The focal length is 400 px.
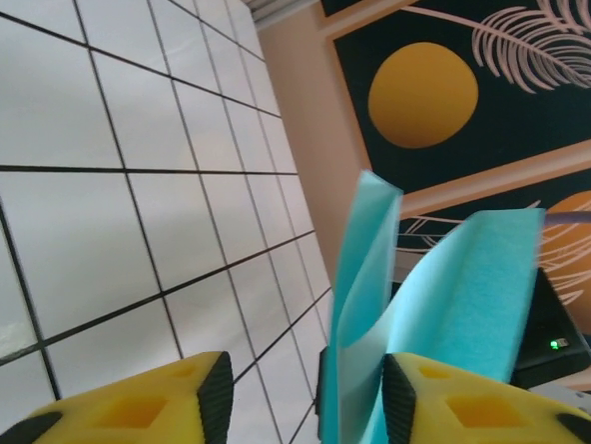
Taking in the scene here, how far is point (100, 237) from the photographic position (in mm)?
270

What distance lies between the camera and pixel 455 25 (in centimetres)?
65.3

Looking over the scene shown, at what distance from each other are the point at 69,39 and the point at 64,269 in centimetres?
17.4

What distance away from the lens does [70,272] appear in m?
0.24

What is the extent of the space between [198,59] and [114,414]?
0.46m

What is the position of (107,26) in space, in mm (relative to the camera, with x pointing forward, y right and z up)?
(334, -159, 165)

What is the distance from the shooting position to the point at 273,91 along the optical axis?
2.261 ft

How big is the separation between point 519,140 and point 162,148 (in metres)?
0.56

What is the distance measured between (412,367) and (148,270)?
260 millimetres

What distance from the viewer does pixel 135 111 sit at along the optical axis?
337 millimetres

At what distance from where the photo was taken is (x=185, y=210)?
364 millimetres

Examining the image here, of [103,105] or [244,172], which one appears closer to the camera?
[103,105]

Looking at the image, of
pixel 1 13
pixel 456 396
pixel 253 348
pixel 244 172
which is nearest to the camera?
pixel 456 396

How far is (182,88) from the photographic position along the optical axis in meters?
0.41

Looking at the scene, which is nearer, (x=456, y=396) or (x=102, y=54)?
(x=456, y=396)

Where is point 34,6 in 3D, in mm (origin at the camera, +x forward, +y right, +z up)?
(272, -179, 147)

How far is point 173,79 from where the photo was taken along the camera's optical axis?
404 mm

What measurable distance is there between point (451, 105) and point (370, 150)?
154 millimetres

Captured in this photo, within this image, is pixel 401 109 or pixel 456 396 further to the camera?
pixel 401 109

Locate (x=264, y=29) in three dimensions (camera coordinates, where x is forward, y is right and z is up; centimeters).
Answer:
(76.5, -6.1, 37.2)

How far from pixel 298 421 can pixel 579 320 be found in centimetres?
49.7

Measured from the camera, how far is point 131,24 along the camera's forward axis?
365 millimetres

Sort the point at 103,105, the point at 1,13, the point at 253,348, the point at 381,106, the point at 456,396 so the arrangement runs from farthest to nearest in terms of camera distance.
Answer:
the point at 381,106, the point at 253,348, the point at 103,105, the point at 1,13, the point at 456,396
